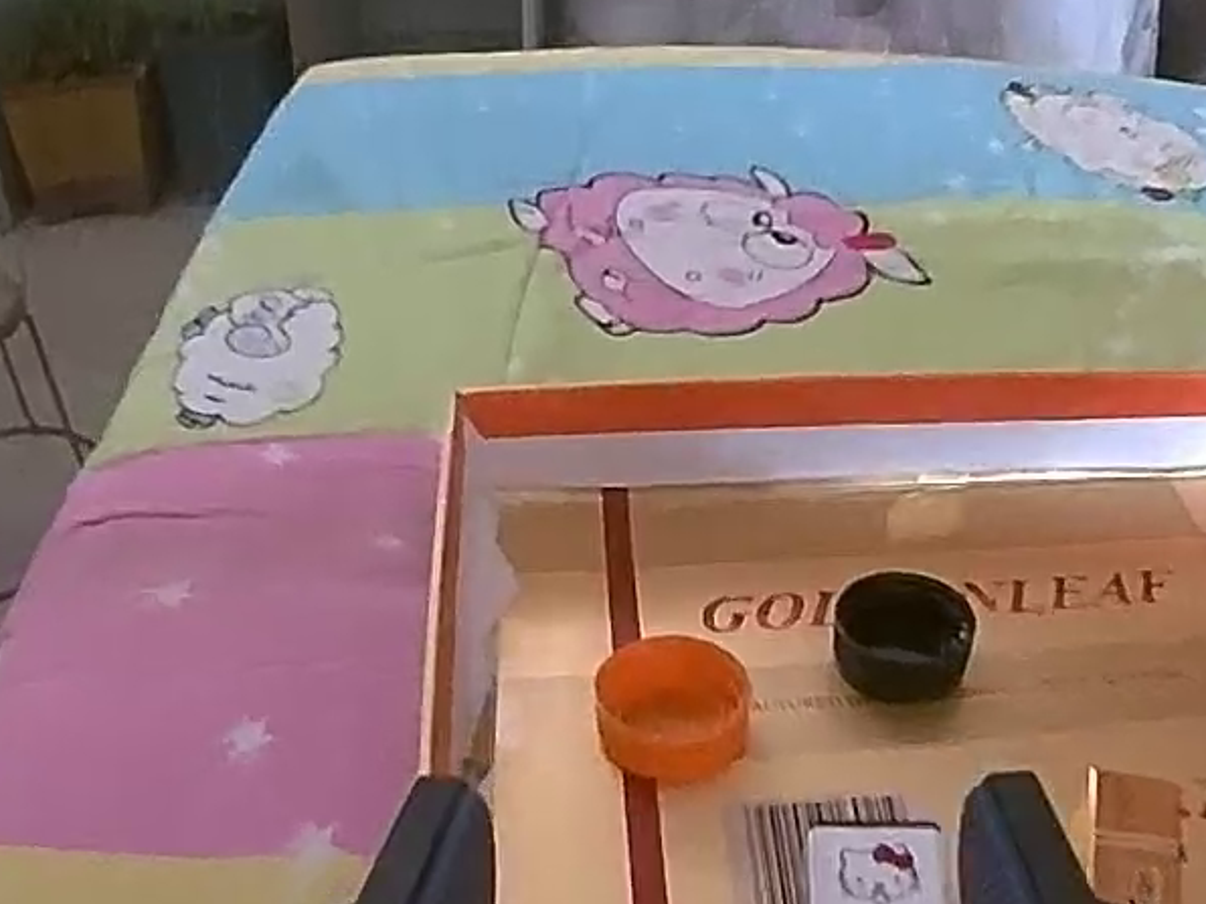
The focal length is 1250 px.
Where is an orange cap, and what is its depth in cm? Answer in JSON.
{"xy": [672, 692], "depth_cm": 24.5}
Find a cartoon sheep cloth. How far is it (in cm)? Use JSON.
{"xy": [257, 354], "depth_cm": 34.6}
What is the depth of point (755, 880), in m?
0.222
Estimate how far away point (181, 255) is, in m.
1.579
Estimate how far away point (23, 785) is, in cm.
22.6
